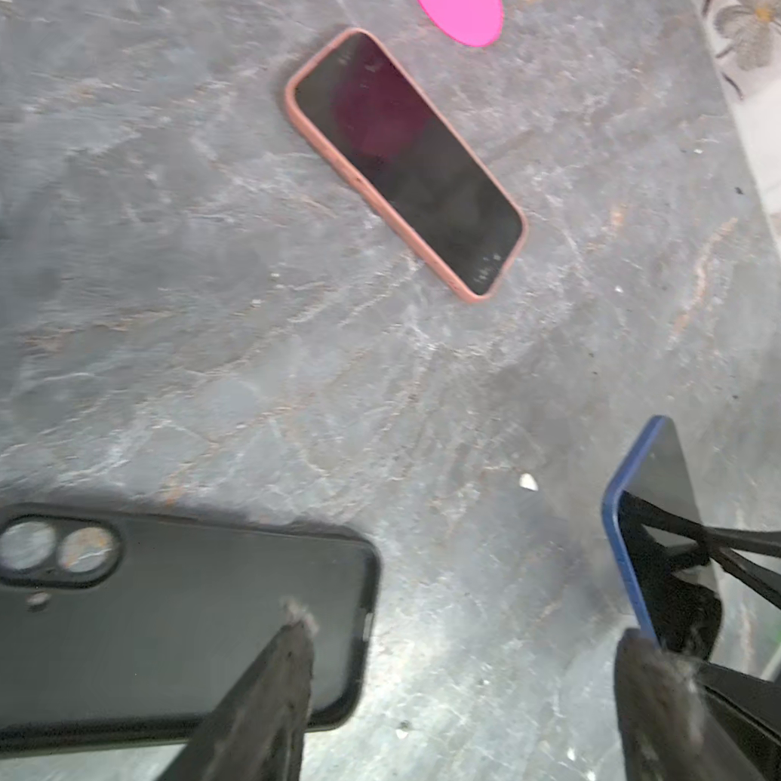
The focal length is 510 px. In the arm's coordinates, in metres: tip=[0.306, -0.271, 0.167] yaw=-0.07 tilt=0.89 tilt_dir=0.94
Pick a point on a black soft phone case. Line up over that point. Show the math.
Black soft phone case: pixel (112, 665)
Going straight down, the gripper lands at: (260, 563)
Offset right in the image ≈ -0.049 m
Offset up in the image ≈ -0.030 m
Image right, in the arm's axes = (cos(yaw), sin(yaw)) = (cos(-0.07), sin(-0.07)) = (0.998, -0.070)
Image up, in the arm's axes = (-sin(yaw), cos(yaw)) = (0.070, 0.998)
Move = offset right × image right + offset up × image up = -0.049 × (0.998, -0.070) + (-0.030) × (0.070, 0.998) = (-0.051, -0.027) m
Goal = tip + move = (0.306, -0.271) + (-0.051, -0.027) = (0.255, -0.298) m
Distance to move = √((-0.051)² + (-0.027)²) = 0.058 m
Lined up before moving (within 0.02 m)? 0.058 ≥ 0.02, so no
